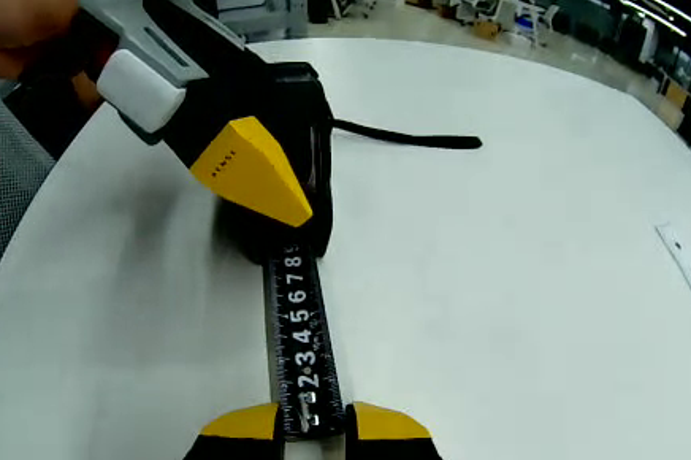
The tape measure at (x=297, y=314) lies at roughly 13.9 cm from the camera.
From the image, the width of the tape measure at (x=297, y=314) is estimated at 2.3 cm.
